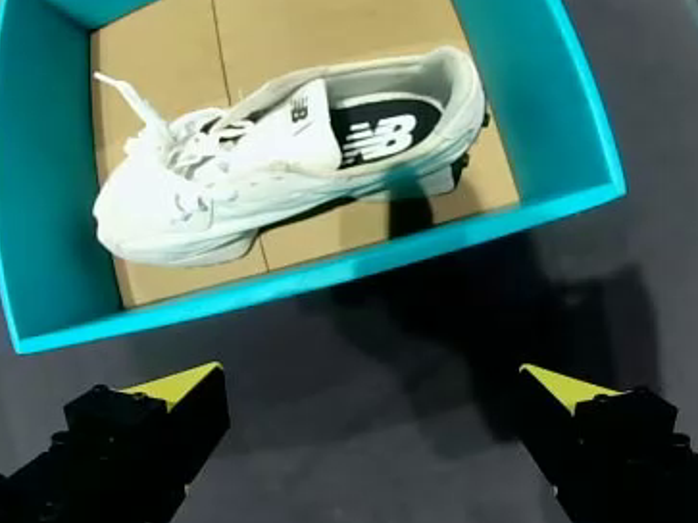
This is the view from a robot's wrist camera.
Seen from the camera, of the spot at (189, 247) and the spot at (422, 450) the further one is the spot at (422, 450).
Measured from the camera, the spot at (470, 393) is 32.0 cm away.
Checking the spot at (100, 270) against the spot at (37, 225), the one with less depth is the spot at (37, 225).
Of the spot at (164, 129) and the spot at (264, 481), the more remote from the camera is the spot at (264, 481).
